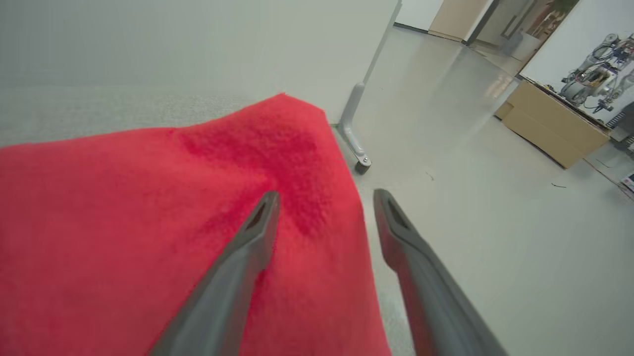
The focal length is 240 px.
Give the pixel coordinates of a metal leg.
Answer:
[347,114]

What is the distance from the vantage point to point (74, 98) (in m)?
0.226

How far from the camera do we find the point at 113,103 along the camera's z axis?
0.237m

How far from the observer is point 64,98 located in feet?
0.729

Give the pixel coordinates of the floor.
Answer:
(470, 223)

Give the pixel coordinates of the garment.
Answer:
(149, 223)

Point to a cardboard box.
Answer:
[554,124]
